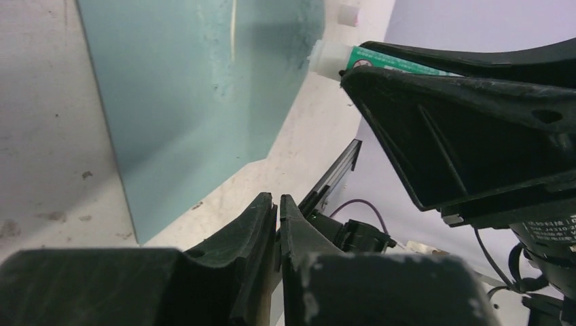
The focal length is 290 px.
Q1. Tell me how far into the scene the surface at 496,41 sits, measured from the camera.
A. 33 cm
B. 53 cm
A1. B.

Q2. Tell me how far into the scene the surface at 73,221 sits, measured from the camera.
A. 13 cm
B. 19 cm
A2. A.

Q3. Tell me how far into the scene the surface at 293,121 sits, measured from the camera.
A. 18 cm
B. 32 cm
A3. B.

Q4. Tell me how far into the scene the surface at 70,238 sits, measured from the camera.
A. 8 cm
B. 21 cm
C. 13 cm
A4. C.

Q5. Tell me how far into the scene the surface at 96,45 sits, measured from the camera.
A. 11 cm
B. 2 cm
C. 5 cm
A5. A.

